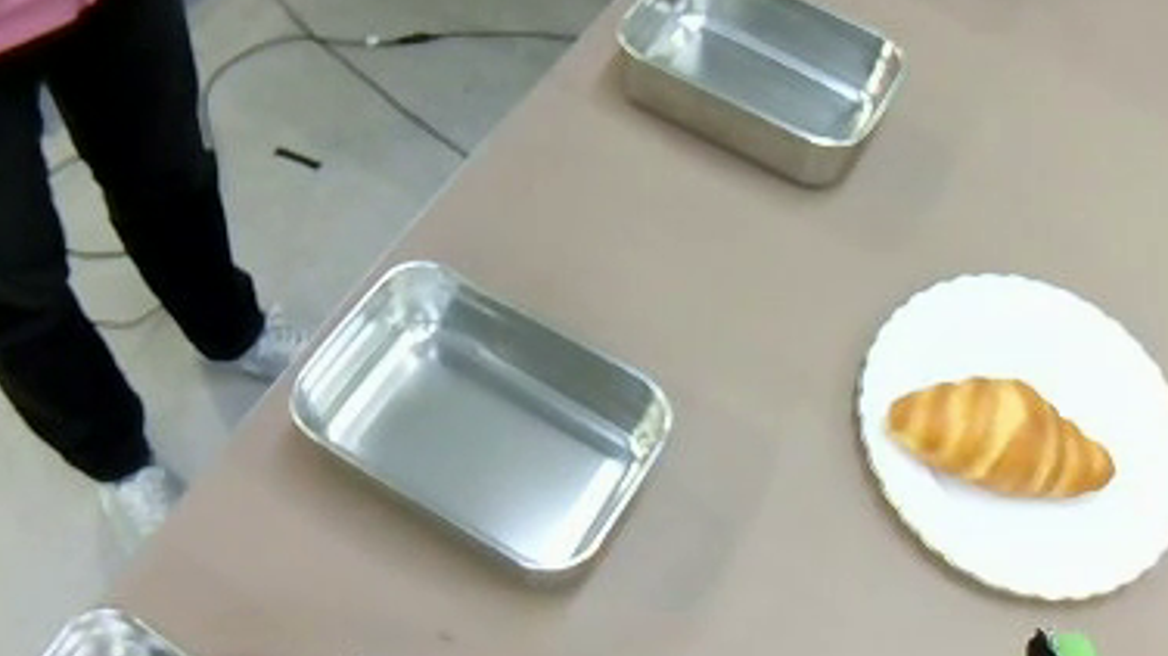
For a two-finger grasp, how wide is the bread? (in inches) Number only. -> 2.6
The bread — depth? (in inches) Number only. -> 24.5
